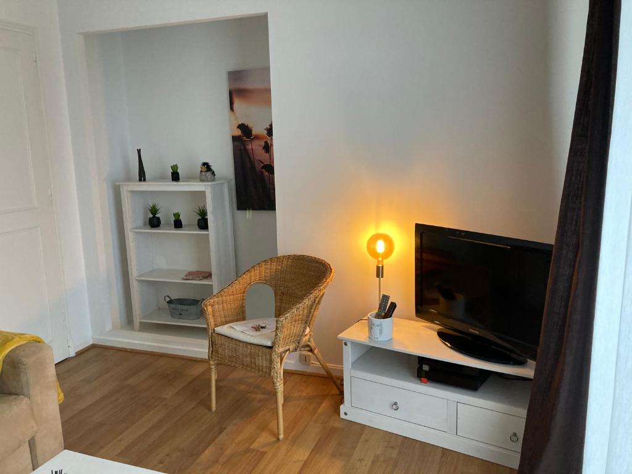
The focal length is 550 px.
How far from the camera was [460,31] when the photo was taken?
281cm

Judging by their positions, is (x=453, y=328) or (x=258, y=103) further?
(x=258, y=103)

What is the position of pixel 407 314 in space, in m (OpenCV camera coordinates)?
(0.53, 0.45, 3.20)

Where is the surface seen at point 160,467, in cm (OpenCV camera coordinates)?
(-72, 106, 254)

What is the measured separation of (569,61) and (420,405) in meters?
1.75

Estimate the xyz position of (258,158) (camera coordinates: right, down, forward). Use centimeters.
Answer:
(-41, -56, 394)

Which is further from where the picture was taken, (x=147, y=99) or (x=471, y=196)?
(x=147, y=99)

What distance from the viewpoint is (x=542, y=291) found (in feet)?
7.72

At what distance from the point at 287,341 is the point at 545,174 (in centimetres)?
153

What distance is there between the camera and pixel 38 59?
3545mm

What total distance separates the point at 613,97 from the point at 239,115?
2.70 m

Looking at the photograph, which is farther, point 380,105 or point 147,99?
point 147,99

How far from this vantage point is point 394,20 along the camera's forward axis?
2.94 metres

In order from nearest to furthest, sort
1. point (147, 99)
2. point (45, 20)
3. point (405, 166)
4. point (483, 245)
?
point (483, 245) → point (405, 166) → point (45, 20) → point (147, 99)

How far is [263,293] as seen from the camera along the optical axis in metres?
4.09

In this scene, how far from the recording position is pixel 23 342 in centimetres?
237

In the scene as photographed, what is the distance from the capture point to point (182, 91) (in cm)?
413

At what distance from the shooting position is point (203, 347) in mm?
3750

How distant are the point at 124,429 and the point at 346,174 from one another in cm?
184

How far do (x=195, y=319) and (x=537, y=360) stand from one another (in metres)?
2.68

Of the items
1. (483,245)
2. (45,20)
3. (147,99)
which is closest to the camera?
(483,245)

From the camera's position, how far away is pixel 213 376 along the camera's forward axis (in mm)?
3016

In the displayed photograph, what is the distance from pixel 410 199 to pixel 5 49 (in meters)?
2.57
